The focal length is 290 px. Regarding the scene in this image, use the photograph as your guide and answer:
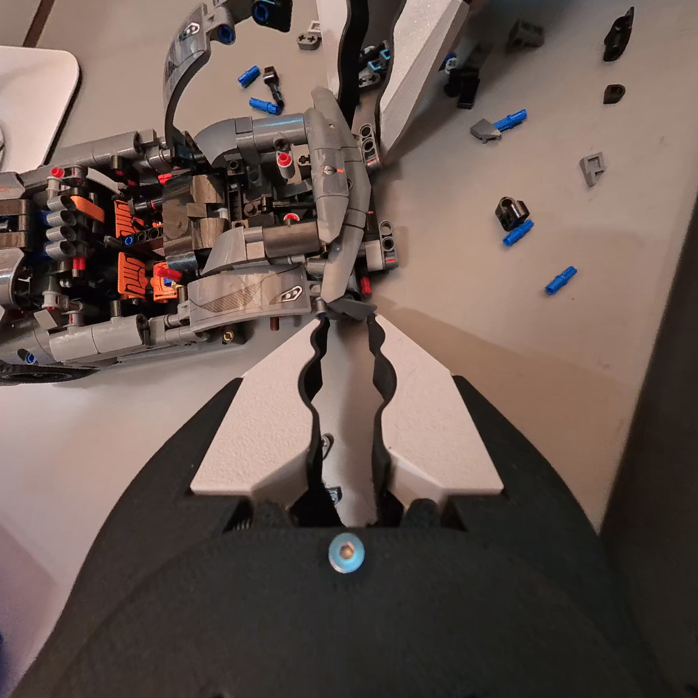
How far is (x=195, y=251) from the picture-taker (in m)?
0.138

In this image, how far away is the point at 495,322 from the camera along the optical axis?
0.147 meters

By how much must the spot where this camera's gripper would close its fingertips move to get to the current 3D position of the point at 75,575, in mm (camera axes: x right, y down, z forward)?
(-172, 158, 32)

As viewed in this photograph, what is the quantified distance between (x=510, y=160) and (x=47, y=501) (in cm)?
35.4

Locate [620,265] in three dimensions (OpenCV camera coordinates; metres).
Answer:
(0.127, -0.039, 0.138)

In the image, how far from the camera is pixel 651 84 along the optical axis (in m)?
0.144

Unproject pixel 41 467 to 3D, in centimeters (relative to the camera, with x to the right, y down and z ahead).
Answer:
(-21.1, 8.1, 20.1)

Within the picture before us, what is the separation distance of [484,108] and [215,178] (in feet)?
0.494

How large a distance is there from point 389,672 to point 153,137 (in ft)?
0.724

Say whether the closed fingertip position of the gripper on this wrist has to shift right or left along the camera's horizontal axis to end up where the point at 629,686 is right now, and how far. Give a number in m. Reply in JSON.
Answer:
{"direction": "right", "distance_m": 0.035}

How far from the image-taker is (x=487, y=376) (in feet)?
0.475

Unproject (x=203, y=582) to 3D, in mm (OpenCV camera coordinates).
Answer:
(-23, 36, 46)

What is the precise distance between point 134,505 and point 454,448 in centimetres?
7.1

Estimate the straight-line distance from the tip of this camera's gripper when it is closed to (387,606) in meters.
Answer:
0.121

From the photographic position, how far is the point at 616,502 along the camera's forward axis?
0.124 meters

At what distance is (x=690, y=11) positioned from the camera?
0.473 ft

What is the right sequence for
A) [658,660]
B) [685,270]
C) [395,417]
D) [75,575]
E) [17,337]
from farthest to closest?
1. [75,575]
2. [17,337]
3. [685,270]
4. [658,660]
5. [395,417]

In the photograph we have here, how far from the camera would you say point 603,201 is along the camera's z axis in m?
0.143

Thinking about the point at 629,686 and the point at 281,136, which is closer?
the point at 629,686

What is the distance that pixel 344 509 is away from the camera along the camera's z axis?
0.152 meters

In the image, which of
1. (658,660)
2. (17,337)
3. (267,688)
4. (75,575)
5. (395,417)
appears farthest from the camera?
(75,575)

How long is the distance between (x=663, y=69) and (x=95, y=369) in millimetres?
362

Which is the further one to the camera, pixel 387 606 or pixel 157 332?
pixel 157 332

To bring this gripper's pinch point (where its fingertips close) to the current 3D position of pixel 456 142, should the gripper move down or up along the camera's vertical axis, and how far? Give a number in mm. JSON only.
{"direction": "up", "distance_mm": 100}

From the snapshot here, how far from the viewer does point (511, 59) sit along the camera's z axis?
16.2 centimetres

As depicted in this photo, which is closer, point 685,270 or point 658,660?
point 658,660

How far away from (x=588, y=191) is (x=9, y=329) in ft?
0.986
